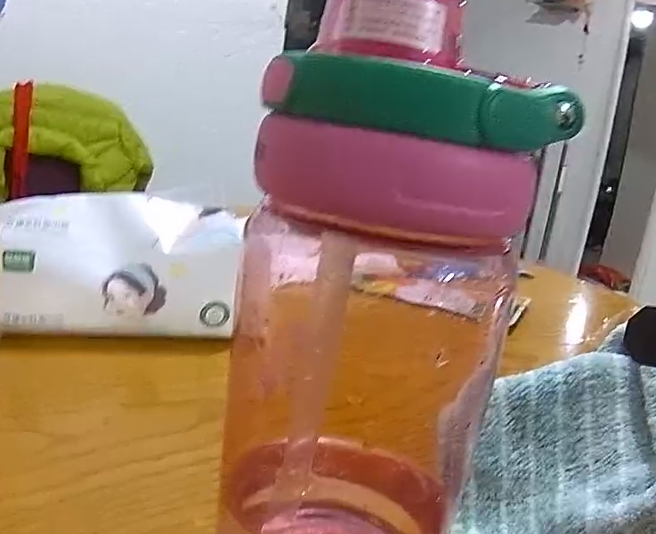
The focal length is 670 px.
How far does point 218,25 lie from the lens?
176.6cm

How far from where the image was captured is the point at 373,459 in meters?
0.152

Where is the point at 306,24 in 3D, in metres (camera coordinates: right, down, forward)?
(-0.121, -1.512, 3.907)

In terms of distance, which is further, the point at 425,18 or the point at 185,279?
the point at 185,279

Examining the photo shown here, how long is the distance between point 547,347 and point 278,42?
1.621 m

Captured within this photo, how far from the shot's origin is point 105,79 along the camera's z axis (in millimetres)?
1597

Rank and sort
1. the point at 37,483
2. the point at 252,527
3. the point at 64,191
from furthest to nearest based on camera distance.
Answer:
1. the point at 64,191
2. the point at 37,483
3. the point at 252,527

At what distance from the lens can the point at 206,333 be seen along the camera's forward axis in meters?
0.396

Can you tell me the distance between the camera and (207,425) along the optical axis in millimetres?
303

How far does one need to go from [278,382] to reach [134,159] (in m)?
1.443

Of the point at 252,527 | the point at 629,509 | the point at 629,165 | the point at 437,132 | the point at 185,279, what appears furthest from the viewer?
the point at 629,165

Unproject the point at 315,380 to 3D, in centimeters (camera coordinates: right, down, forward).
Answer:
(-0.3, 2.6, 14.9)

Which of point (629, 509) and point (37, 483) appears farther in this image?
point (37, 483)

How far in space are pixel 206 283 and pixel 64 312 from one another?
0.281 ft

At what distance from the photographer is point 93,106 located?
1.446 m

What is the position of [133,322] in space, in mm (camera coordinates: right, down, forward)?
(-114, 30, 377)

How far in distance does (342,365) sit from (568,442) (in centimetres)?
14.7

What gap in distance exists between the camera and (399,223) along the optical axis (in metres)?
0.137

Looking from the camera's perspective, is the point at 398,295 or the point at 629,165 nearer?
the point at 398,295

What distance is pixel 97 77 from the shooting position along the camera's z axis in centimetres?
158.3

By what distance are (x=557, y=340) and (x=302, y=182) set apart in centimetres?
42.9

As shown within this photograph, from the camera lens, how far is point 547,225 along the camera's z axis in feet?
9.625
